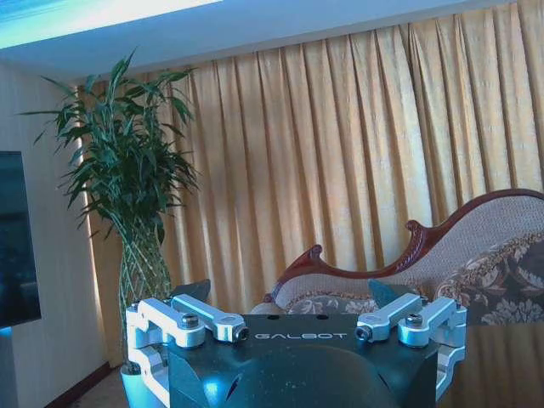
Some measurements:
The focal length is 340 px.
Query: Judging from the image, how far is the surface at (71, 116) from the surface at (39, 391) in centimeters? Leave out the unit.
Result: 173
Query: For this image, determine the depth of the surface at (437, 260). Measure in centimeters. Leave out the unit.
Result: 182
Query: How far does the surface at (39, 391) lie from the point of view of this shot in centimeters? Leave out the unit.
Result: 207
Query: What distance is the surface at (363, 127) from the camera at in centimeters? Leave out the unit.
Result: 244
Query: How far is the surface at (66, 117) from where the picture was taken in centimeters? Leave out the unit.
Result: 206
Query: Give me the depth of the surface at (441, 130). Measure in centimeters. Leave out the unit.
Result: 238
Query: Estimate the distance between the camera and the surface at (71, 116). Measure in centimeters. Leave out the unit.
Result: 206
